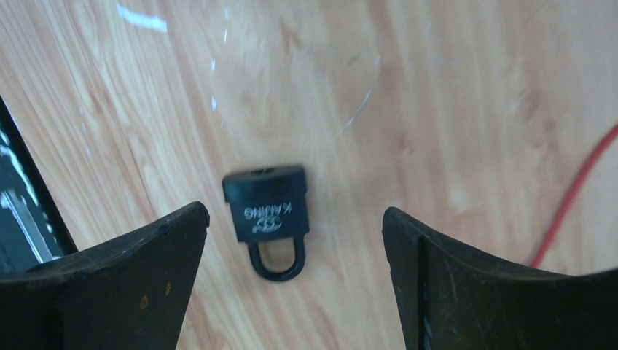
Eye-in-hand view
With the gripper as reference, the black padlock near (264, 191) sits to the left.
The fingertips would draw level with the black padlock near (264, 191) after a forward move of 4.2 centimetres.
